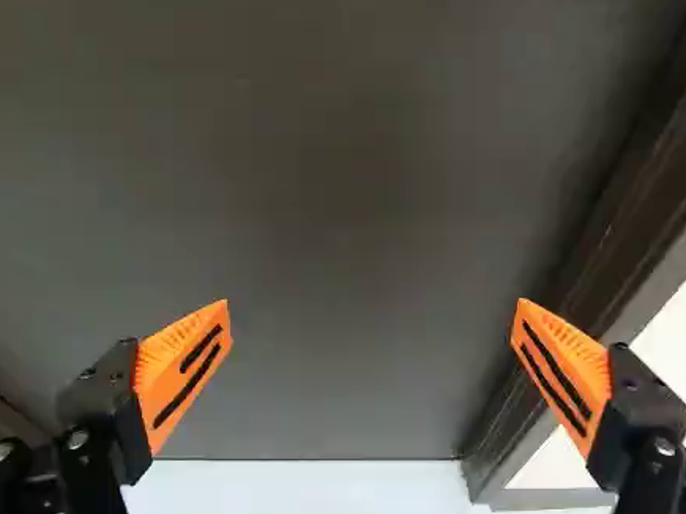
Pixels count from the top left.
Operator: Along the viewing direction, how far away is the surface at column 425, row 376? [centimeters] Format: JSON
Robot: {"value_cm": 64.9}
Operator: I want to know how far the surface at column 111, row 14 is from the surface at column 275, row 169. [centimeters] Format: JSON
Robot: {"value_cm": 17.0}
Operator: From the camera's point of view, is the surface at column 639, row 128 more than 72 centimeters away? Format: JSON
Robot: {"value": false}
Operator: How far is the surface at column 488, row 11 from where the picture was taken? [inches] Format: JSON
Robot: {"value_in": 10.1}
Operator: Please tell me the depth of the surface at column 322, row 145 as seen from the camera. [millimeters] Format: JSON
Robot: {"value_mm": 344}
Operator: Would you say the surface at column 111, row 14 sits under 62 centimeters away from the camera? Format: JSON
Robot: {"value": true}
